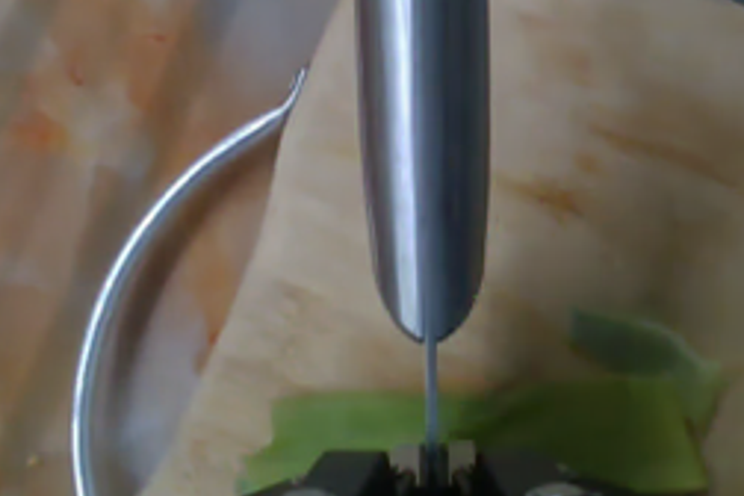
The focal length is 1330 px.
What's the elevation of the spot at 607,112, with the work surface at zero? approx. 2.0 cm
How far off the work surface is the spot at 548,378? approx. 1.9 cm
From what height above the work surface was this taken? approx. 32.0 cm
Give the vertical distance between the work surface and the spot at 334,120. approx. 1.9 cm
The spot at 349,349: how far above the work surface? approx. 1.8 cm
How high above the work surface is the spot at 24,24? approx. 0.0 cm
